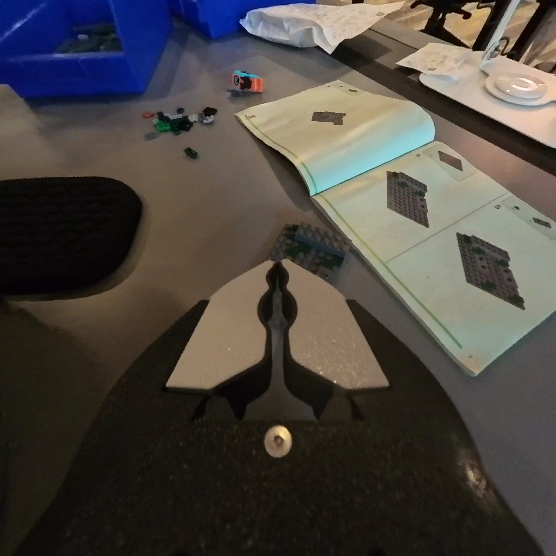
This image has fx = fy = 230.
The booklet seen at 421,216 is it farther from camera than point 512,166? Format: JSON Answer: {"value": false}
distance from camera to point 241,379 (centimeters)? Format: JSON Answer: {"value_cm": 6.7}
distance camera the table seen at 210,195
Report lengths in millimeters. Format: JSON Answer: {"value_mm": 251}
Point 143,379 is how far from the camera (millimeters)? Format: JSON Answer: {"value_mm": 66}
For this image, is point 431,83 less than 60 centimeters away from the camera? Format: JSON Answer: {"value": true}
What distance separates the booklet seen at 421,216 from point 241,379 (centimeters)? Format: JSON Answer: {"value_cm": 23.6}
